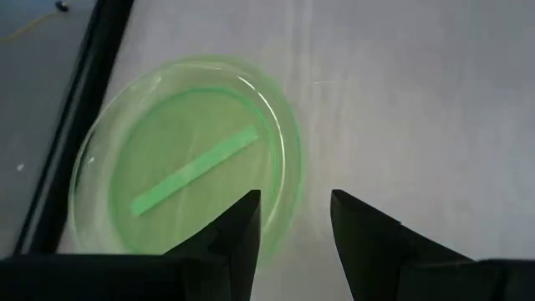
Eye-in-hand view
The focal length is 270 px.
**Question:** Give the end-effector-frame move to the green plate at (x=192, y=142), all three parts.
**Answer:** 60 millimetres left / 2 millimetres up / 69 millimetres forward

